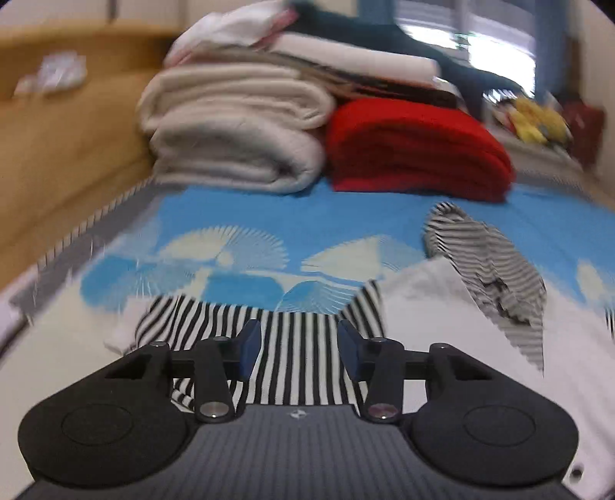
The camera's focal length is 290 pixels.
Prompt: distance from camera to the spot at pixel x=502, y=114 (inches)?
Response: 54.2 inches.

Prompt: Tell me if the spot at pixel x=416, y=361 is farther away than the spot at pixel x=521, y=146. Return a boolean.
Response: False

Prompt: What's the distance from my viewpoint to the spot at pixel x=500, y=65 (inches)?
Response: 55.0 inches.

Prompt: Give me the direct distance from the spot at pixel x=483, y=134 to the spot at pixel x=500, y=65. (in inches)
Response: 67.2 inches.

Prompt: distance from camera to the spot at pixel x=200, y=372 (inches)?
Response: 3.0 inches.

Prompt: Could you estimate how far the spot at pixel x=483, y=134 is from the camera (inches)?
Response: 24.0 inches.

